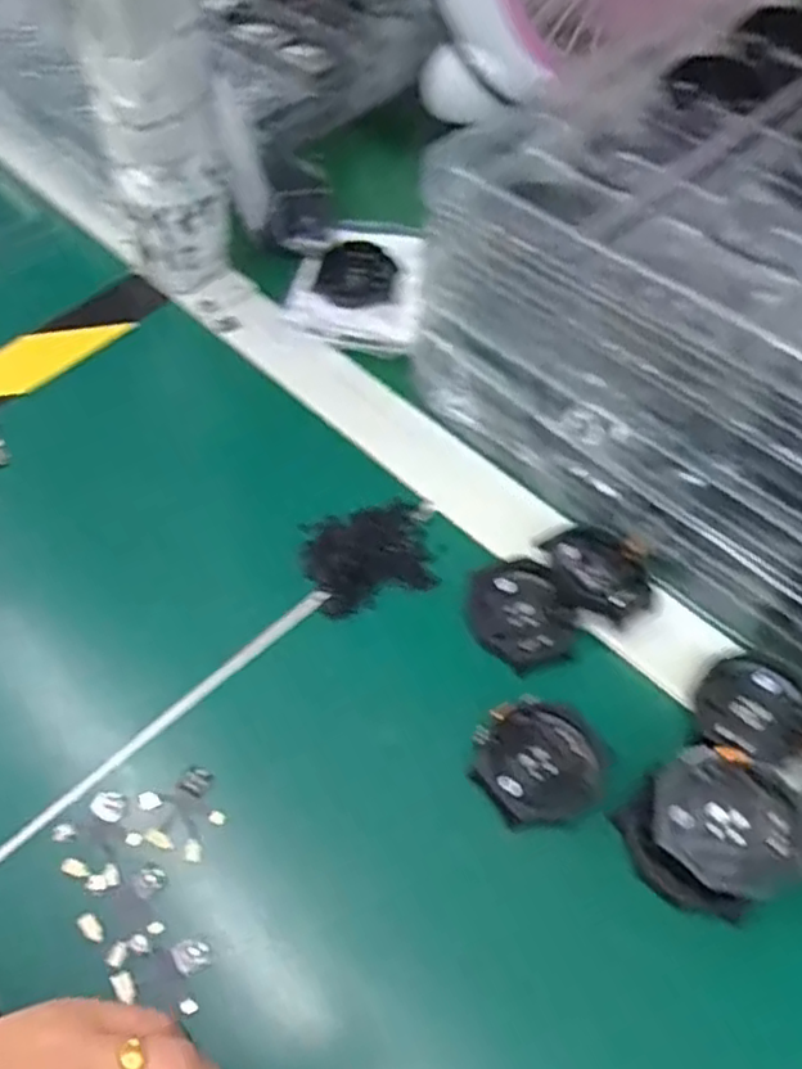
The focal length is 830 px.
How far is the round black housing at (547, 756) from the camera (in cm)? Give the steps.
Opposite edges: (469, 764), (609, 764)
Physical size ≈ 5.7 cm
Apparent size = 609 - 469 = 140 px
Distance from the camera = focal length * physical size / apparent size = 830 * 5.7 / 140 = 33.8 cm
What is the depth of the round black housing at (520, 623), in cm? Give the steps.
Opposite edges: (520, 558), (520, 675)
Physical size ≈ 5.3 cm
Apparent size = 675 - 558 = 117 px
Distance from the camera = focal length * physical size / apparent size = 830 * 5.3 / 117 = 37.6 cm
